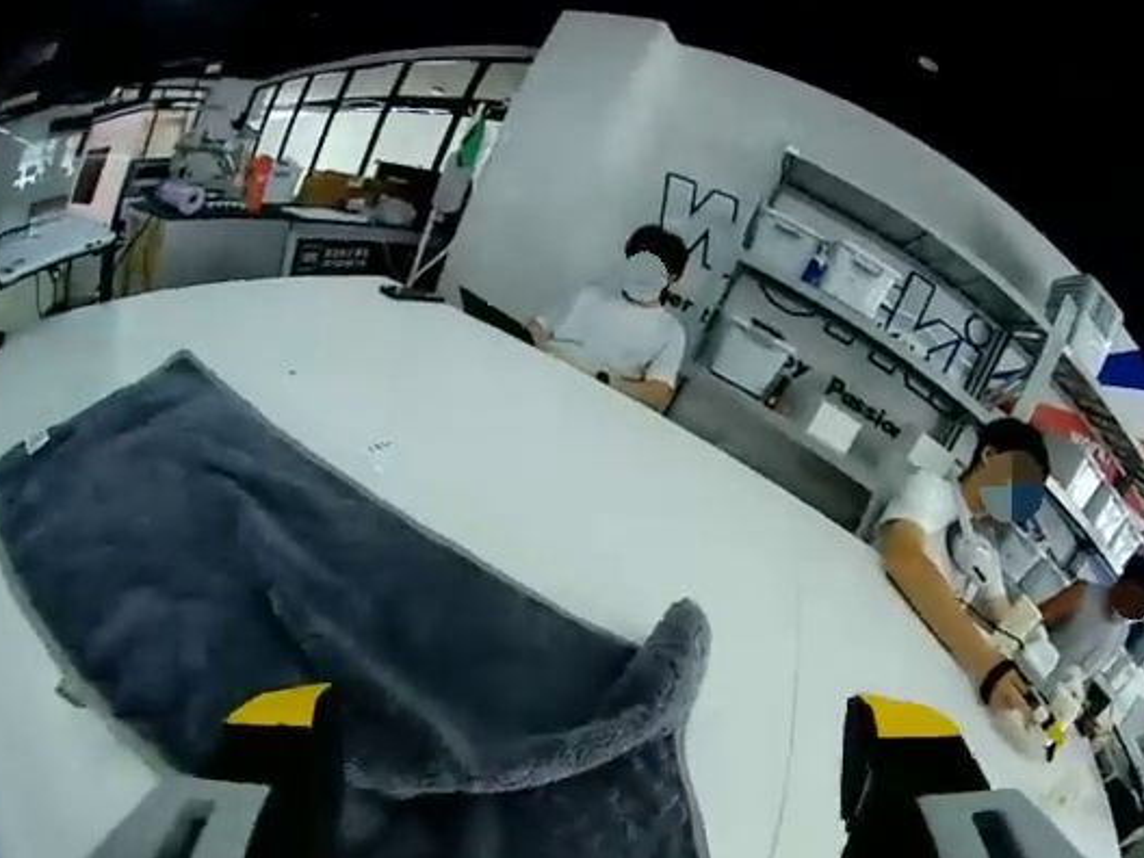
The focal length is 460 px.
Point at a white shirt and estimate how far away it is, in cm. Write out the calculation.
Position in the image: (622, 336)
Edges: (553, 314), (680, 358)
Size in pixels = sqrt((680 - 553)**2 + (358 - 314)**2) = 134 px
Real size ~ 51.4 cm
Distance from the camera = focal length * real size / size in pixels = 460 * 51.4 / 134 = 176.4 cm
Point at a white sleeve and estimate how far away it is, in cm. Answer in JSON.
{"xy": [666, 362], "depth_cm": 163.3}
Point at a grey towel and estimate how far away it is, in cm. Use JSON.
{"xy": [449, 661], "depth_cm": 27.0}
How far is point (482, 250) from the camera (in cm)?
262.2
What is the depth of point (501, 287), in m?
2.708
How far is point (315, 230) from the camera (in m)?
1.751
